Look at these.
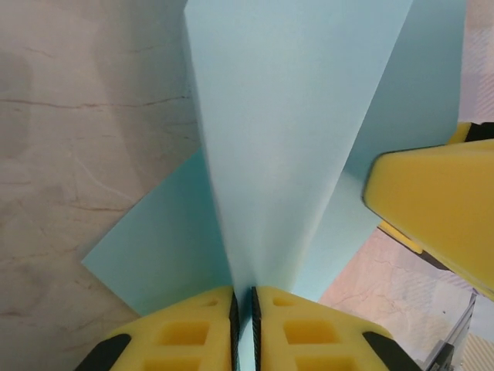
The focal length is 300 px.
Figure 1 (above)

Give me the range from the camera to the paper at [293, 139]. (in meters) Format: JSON {"value_m": 0.097}
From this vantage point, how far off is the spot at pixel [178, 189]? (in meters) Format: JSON {"value_m": 0.080}
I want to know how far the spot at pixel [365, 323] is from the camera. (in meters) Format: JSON {"value_m": 0.066}
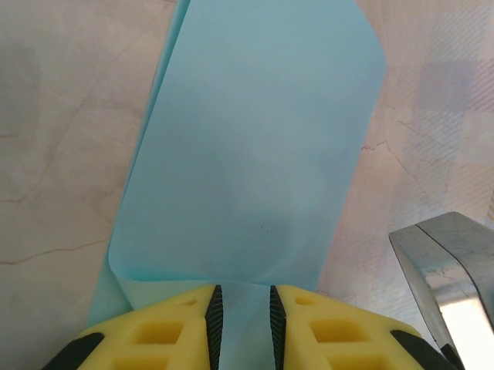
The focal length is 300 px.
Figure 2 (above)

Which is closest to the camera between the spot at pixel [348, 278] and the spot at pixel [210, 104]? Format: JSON {"value": "spot at pixel [210, 104]"}
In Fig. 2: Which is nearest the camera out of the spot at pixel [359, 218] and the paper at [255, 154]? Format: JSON {"value": "paper at [255, 154]"}
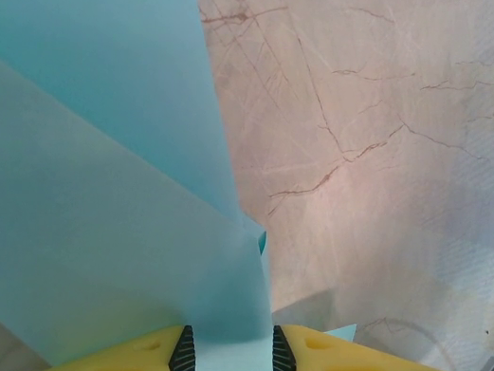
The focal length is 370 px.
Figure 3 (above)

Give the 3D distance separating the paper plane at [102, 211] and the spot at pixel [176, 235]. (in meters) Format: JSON {"value_m": 0.019}
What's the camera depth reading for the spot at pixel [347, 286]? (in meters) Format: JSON {"value_m": 0.139}
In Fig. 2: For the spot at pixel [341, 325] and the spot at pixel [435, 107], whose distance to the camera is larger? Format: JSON {"value": "spot at pixel [435, 107]"}
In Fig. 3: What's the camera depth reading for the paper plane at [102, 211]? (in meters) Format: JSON {"value_m": 0.070}
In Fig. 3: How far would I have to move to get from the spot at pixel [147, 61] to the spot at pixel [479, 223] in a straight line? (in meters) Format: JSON {"value_m": 0.225}
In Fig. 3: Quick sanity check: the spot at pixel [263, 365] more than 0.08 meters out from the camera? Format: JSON {"value": true}
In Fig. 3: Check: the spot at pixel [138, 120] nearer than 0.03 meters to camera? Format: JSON {"value": false}
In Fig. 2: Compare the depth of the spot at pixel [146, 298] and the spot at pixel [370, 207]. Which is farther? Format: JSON {"value": "spot at pixel [370, 207]"}
